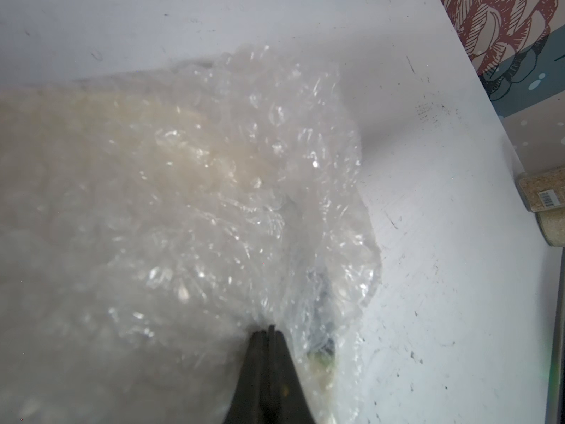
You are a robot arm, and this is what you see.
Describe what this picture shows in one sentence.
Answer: Dark gripper fingers point at a large piece of clear bubble wrap, seemingly with something pale beneath it, on a scuffed white surface, with patterned material and a brown item with a barcode label off to the right.
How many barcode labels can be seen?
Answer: Just one
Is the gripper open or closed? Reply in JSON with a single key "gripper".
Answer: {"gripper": "closed"}
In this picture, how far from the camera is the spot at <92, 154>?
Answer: 74 mm
